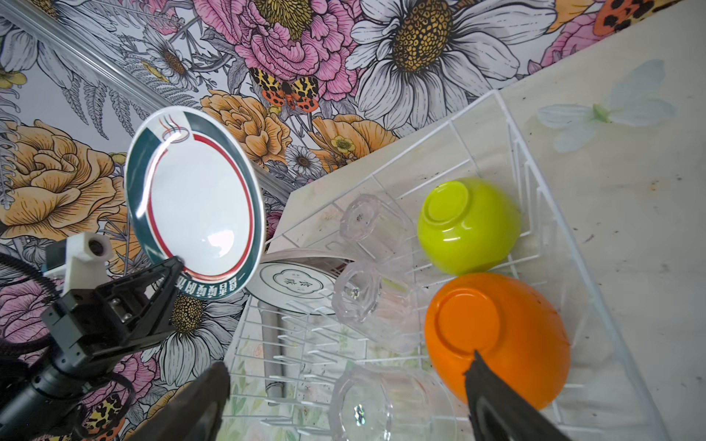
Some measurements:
how far is the lime-green bowl at pixel (469, 216) off the gripper centerline, left or right? (Unit: meters)
right 0.126
How far should the hand move laterally to line up with the orange bowl at pixel (489, 314)? (Unit: meters)
right 0.114
The orange bowl at pixel (489, 314): still ahead of the fingertips after they advance 0.03 m in the direction they face? Reply YES or NO.
YES
